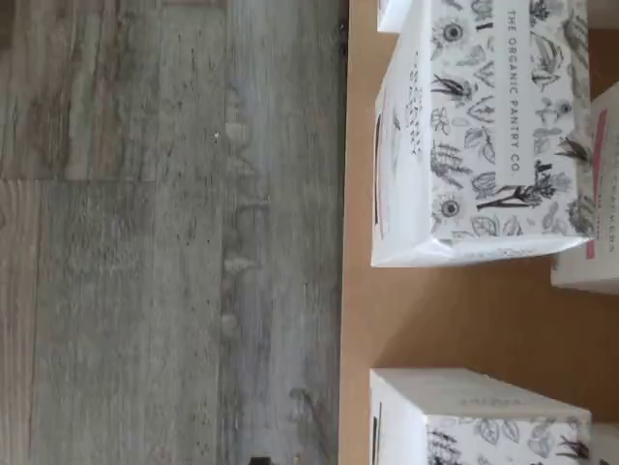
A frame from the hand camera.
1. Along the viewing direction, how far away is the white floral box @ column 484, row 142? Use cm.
22.8cm
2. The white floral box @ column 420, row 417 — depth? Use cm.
22.8cm
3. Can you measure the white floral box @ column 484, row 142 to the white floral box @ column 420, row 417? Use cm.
10.9cm
